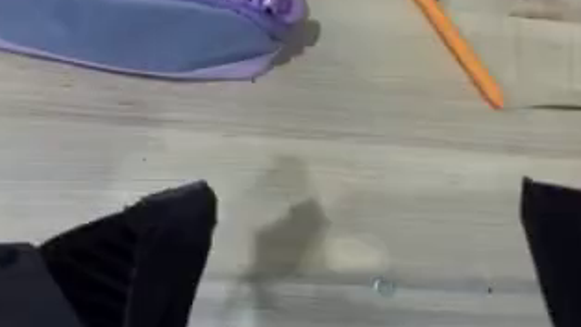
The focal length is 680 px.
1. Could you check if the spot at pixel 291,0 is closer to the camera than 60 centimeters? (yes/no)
Yes
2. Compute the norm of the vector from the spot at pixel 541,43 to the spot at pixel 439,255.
About 15.5 centimeters.
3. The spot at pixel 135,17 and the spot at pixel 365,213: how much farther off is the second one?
The spot at pixel 365,213 is 6.3 centimeters farther back.
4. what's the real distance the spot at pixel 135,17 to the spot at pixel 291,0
Around 8.1 centimeters.
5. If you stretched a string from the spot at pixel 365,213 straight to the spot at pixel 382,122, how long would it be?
It's about 5.8 centimeters.
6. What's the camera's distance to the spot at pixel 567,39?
Roughly 42.9 centimeters from the viewpoint.
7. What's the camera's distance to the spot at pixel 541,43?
42.9 centimeters or so.
